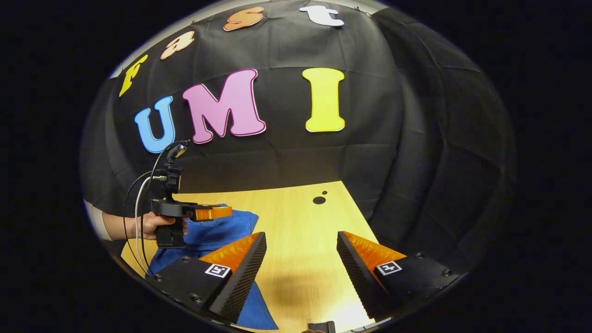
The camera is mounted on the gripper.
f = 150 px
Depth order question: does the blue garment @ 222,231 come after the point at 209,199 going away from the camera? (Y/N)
N
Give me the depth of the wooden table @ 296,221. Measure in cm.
49.5 cm
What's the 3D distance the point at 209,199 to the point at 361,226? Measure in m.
0.705 m
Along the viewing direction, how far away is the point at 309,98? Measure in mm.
512 mm
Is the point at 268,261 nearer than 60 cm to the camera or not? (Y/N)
Y
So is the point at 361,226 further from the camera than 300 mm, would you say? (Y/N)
Y
